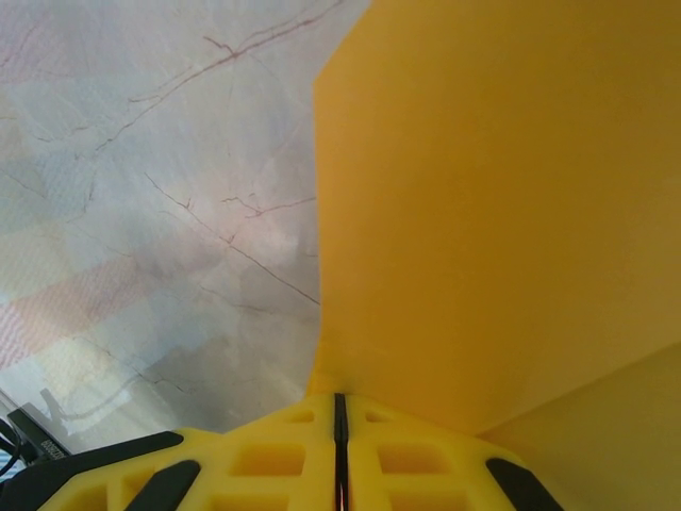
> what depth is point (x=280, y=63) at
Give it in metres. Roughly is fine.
Looks like 0.07 m.
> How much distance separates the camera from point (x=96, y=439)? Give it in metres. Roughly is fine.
I'd estimate 0.26 m.
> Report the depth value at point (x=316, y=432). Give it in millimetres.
71 mm, roughly.
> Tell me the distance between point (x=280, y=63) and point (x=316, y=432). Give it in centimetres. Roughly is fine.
That's roughly 6 cm.
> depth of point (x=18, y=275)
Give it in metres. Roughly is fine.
It's roughly 0.21 m from the lens.
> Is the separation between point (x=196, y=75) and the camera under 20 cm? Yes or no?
yes
